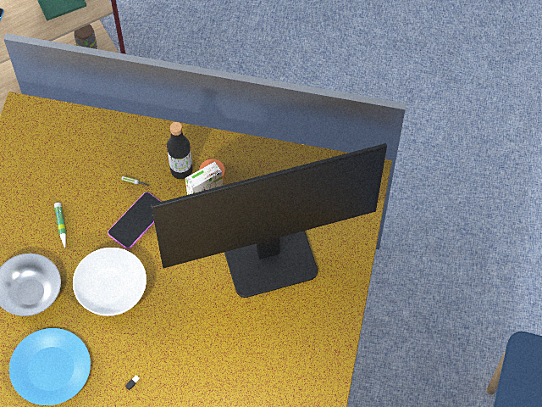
Quick check: how far is the bowl at pixel (109, 281) from the marker at pixel (60, 222)?
Answer: 0.21 m
Report the depth value at the phone at pixel (134, 221).
Answer: 3.38 m
How far back from the lens is the marker at pixel (60, 222)?
Answer: 3.37 m
How far into the scene is the plate at pixel (49, 366), counting from the camera?
Answer: 3.21 m
Find the depth of the bowl at pixel (109, 281).
Answer: 3.31 m
